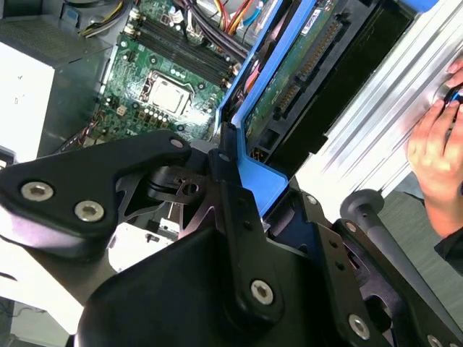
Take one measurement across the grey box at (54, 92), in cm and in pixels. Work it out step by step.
Physical span ≈ 17.2 cm
Endpoints: (54, 18), (54, 150)
Span in the image = 150 − 18 = 132 px
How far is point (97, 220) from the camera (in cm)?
6.6
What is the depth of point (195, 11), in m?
0.31
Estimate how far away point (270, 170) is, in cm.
12.5
